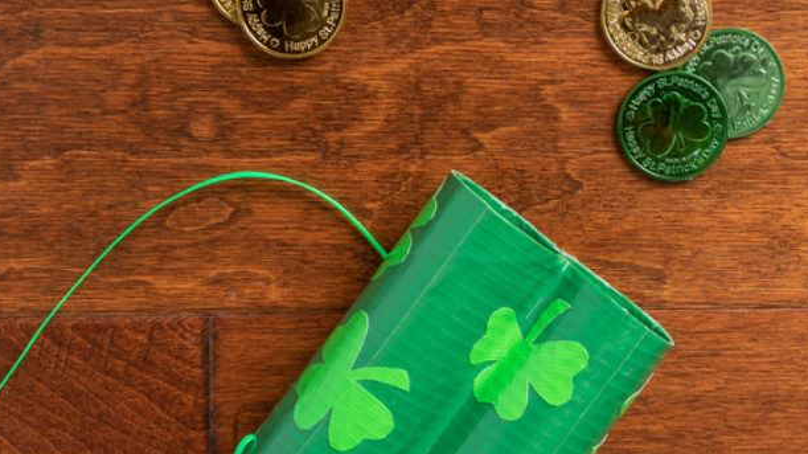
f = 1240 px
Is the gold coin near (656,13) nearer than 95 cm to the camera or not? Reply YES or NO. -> YES.
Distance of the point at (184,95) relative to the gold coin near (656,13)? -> 14.9 cm.
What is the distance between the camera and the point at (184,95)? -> 38.5 cm.
